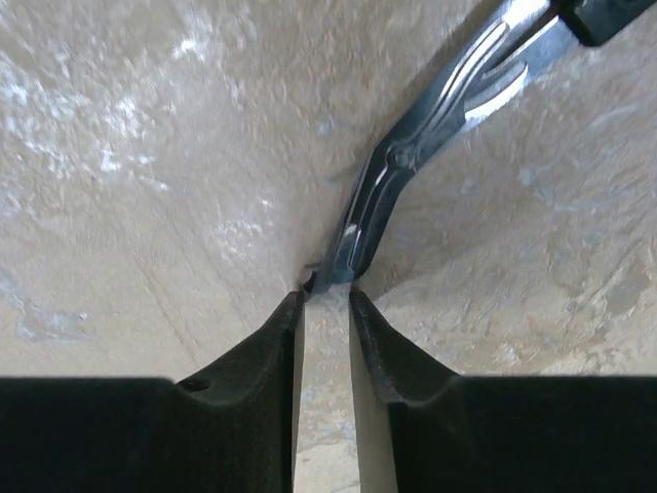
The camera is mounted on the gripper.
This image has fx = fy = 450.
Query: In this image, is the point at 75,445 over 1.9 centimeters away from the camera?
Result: yes
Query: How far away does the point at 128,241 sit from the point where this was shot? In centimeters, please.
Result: Roughly 14.2 centimeters from the viewpoint.
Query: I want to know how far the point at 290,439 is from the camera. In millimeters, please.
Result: I'd estimate 115 millimeters.
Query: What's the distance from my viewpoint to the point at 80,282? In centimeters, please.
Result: I'd say 15.5 centimeters.
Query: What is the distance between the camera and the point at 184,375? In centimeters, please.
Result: Its depth is about 18.7 centimeters.
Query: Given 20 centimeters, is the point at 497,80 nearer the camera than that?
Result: yes
